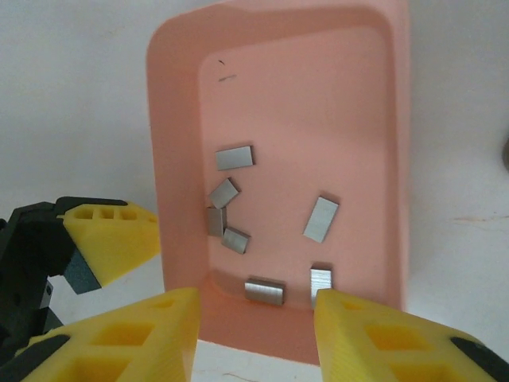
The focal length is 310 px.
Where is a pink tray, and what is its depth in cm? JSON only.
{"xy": [301, 79], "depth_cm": 18.3}
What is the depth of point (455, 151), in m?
0.159
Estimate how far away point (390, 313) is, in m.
0.073
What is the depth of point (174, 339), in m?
0.068
